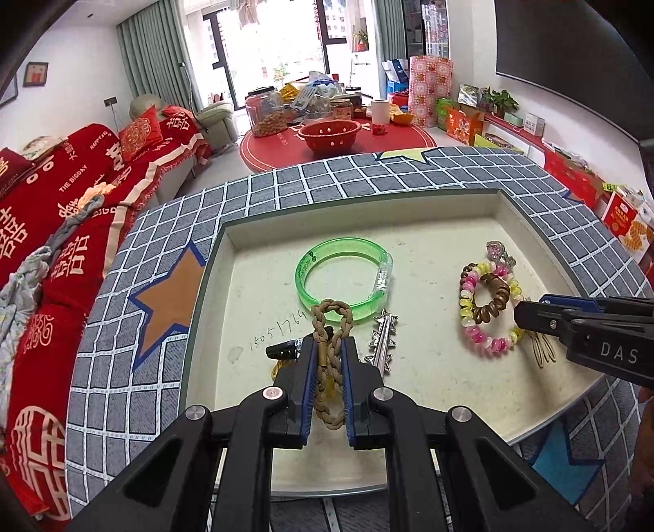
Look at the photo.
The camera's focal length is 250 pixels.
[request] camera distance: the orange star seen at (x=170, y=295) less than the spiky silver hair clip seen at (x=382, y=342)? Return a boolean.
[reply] False
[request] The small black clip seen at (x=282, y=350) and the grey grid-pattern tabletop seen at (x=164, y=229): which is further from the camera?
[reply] The grey grid-pattern tabletop.
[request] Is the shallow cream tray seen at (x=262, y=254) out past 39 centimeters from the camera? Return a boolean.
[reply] False
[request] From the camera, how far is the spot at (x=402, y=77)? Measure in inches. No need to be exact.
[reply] 82 inches.
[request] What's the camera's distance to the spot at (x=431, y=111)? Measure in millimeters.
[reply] 1890 millimeters.
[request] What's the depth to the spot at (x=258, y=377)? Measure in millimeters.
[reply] 153 millimeters.
